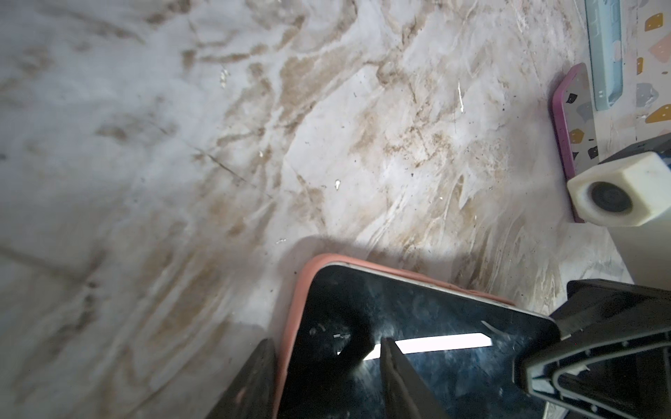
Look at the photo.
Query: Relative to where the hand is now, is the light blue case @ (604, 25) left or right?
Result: right
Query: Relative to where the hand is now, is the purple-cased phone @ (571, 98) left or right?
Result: right
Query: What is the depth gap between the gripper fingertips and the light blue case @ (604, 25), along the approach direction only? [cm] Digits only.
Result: 26.3
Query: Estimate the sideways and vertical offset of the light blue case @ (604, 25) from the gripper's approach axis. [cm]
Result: right: 30.9; up: 15.1
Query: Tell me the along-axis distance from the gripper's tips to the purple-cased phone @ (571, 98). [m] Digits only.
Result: 0.179
